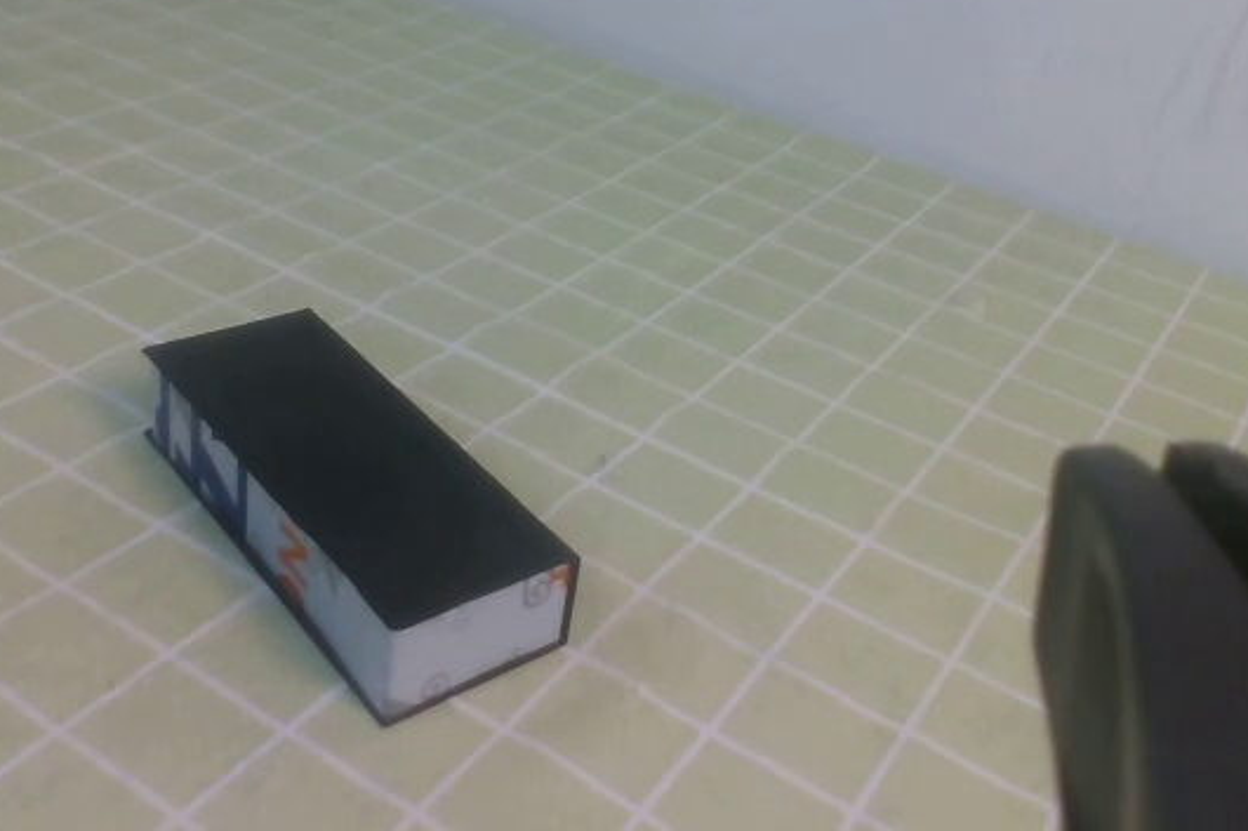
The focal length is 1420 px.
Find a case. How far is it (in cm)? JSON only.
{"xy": [354, 490], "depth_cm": 46.1}
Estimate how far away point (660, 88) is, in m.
0.962
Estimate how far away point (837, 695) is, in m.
0.462
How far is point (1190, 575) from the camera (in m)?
0.093
